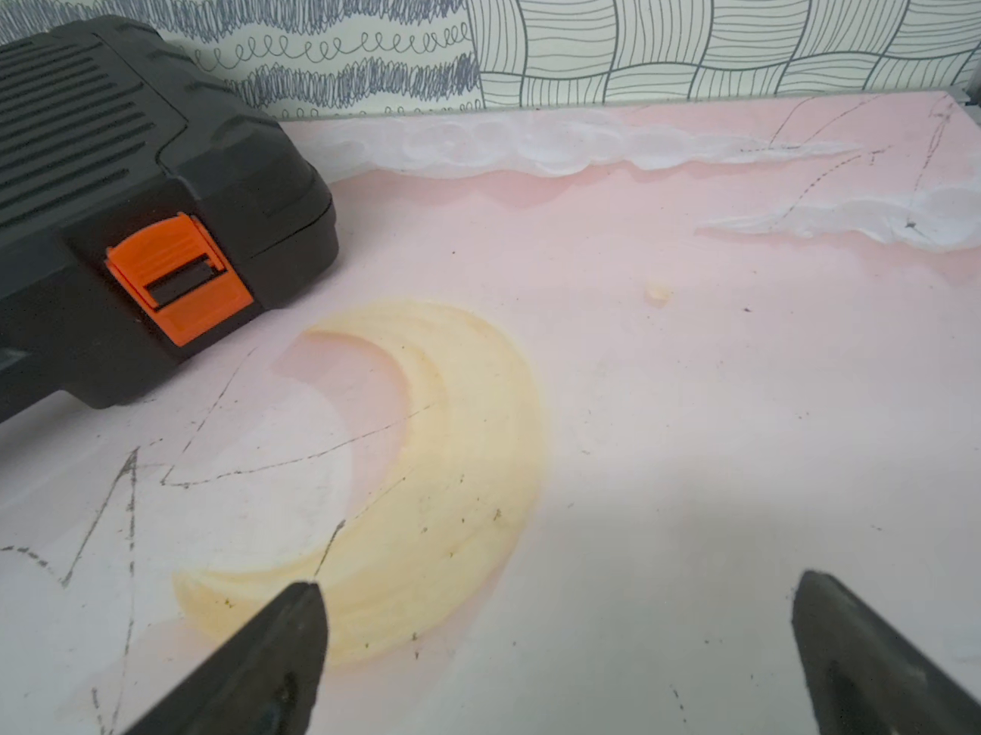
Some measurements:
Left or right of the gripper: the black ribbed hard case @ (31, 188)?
Left.

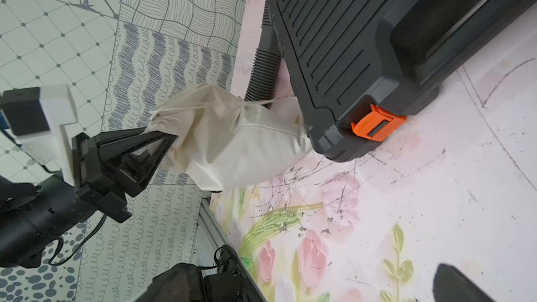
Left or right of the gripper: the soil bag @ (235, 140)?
Left.

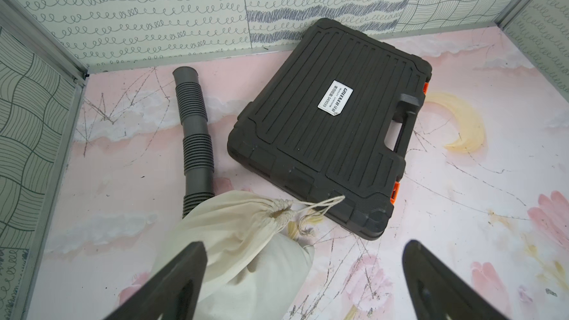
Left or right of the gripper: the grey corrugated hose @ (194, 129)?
Left.

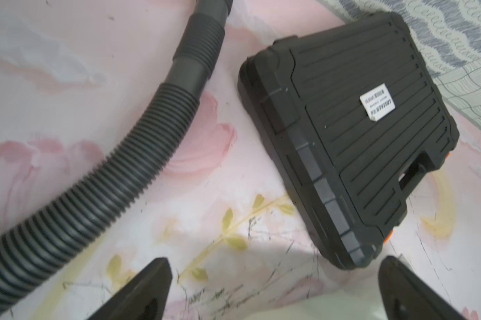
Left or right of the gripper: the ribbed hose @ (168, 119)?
Left.

